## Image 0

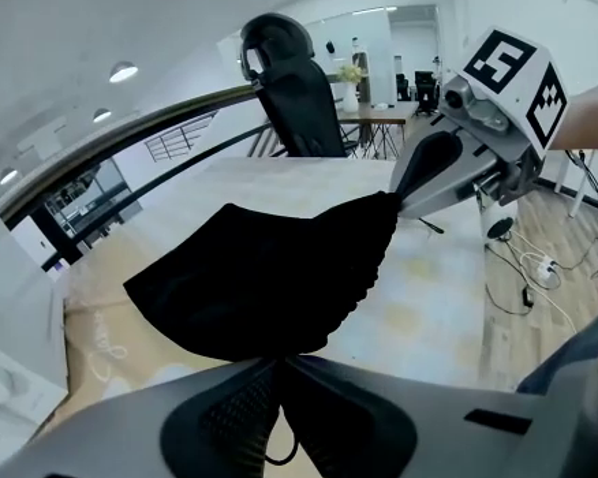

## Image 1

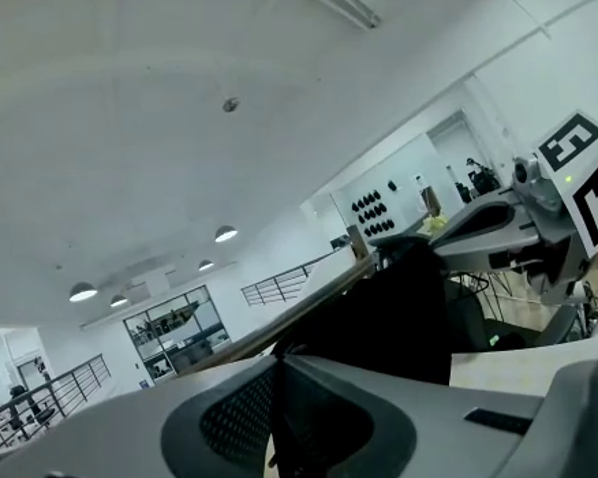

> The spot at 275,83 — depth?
approx. 262.7 centimeters
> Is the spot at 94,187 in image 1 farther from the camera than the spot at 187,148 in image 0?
no
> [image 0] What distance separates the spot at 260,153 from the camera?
approx. 296.0 centimeters
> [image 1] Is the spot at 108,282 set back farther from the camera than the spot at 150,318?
no
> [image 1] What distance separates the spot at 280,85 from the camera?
approx. 269.9 centimeters
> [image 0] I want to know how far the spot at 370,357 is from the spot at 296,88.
approx. 55.3 centimeters
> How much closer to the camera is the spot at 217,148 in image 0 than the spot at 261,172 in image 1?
353.9 centimeters
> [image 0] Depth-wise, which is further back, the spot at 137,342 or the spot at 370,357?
the spot at 137,342
